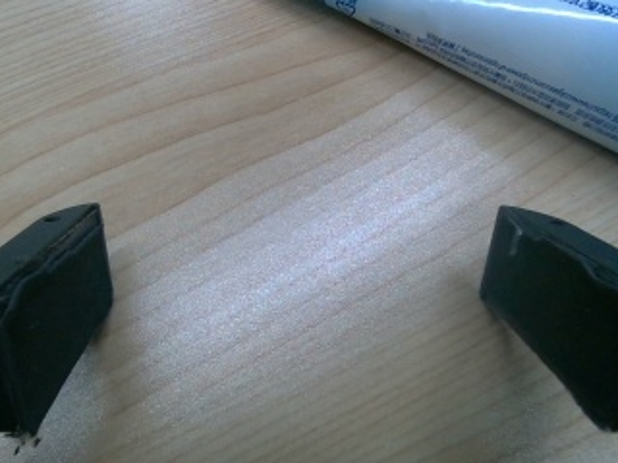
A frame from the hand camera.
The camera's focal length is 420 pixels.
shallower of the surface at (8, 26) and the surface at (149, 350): surface at (149, 350)
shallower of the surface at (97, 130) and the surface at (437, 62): surface at (97, 130)
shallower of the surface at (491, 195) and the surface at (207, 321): surface at (207, 321)
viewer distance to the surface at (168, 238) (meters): 0.103
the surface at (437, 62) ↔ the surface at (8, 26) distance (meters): 0.137
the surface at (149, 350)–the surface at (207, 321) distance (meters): 0.014
